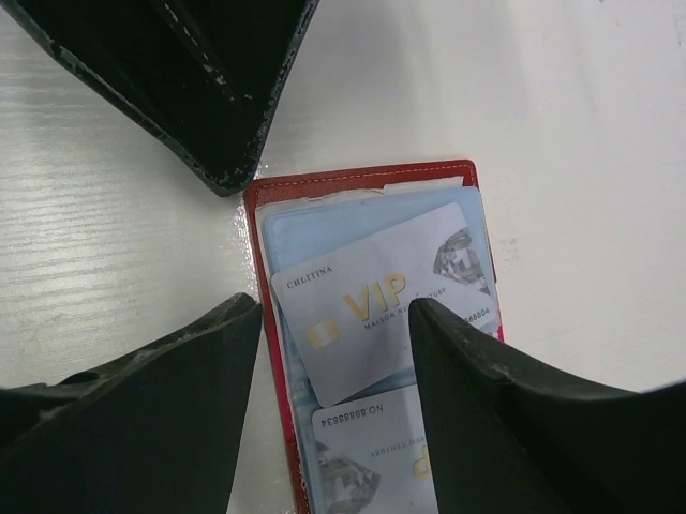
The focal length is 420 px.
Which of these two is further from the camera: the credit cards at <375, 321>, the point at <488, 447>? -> the credit cards at <375, 321>
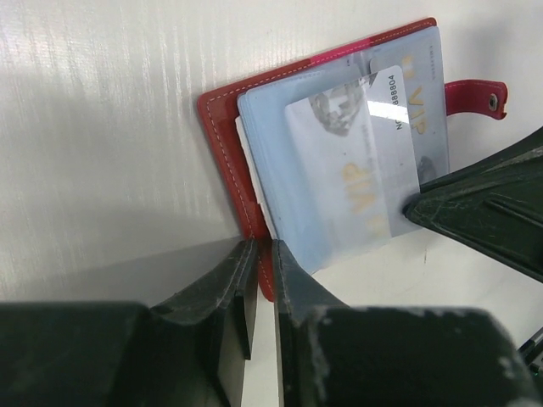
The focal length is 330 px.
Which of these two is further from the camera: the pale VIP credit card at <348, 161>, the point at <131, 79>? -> the pale VIP credit card at <348, 161>
